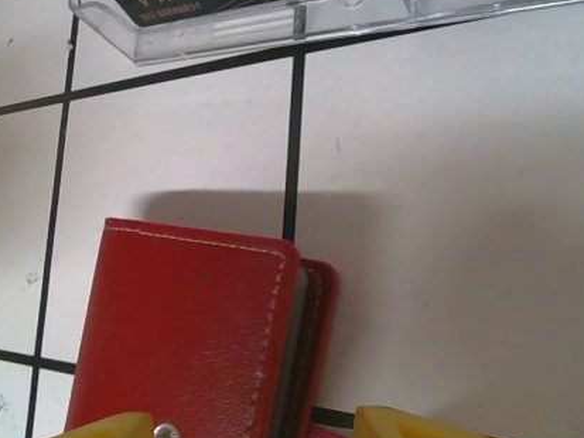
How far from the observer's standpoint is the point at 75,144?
0.201m

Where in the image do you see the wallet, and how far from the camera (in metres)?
(191, 355), 0.131 metres

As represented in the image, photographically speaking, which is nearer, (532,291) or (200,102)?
(532,291)

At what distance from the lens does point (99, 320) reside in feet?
0.482

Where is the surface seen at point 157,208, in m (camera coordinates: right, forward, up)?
(-0.043, 0.178, 0.003)

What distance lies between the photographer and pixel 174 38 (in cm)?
18.5

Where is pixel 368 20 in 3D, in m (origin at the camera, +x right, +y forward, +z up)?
(0.020, 0.152, 0.053)

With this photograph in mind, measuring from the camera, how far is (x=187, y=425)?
0.422 ft

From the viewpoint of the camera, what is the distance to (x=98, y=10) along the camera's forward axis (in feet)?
0.678

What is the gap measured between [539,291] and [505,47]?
0.187ft

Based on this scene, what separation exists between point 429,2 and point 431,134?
3.4cm

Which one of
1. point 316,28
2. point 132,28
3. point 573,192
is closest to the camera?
point 573,192

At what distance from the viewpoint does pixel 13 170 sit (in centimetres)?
21.7

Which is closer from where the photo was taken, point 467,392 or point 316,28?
point 467,392

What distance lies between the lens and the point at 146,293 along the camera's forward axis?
0.141 meters

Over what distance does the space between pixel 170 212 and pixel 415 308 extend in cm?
8.2

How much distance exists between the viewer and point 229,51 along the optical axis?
0.173 m

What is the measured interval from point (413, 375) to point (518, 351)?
23 mm
